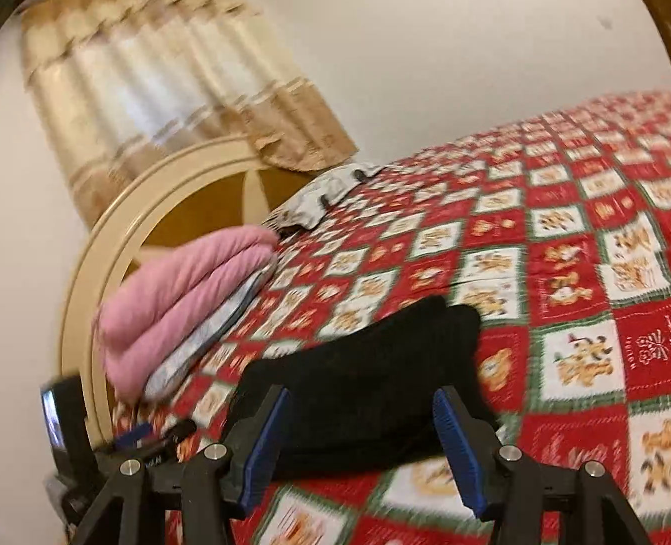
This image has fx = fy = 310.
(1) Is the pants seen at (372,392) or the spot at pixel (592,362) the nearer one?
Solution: The closer one is the spot at pixel (592,362).
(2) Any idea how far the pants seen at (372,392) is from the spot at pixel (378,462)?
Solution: That's roughly 7 centimetres.
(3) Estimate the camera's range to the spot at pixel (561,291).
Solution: Roughly 24 centimetres from the viewpoint.
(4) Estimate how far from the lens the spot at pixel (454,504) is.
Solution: Estimated at 14 centimetres.
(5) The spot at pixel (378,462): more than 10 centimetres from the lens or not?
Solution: Yes.
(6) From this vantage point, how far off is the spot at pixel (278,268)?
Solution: Looks like 85 centimetres.
